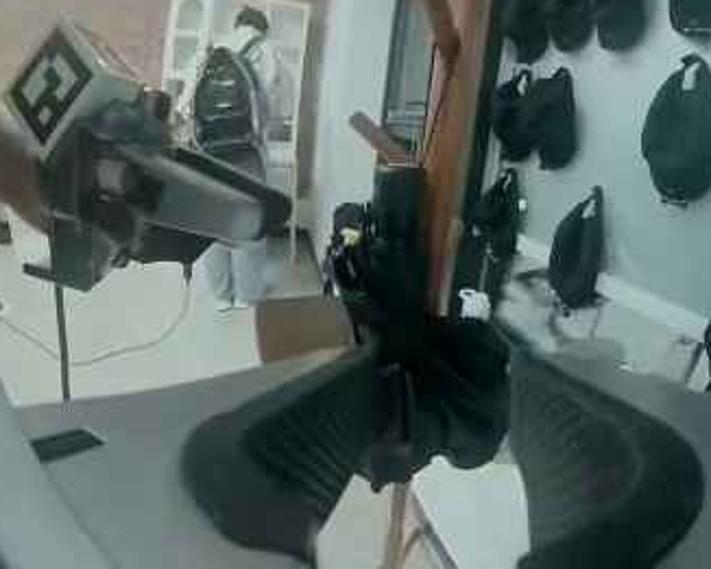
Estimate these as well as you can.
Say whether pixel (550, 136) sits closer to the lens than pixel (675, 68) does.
no
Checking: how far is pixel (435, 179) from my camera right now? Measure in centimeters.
approx. 24.7 cm
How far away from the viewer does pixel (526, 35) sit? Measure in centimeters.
approx. 63.1 cm
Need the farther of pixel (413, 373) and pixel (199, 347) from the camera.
pixel (199, 347)
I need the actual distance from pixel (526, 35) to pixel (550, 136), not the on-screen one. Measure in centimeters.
approx. 32.0 cm
